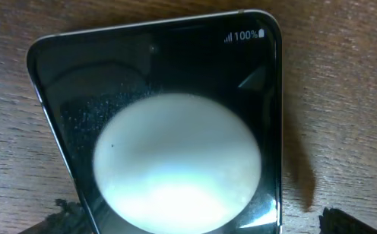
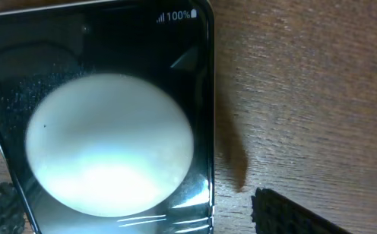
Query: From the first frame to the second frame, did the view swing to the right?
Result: yes
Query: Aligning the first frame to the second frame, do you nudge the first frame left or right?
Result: left
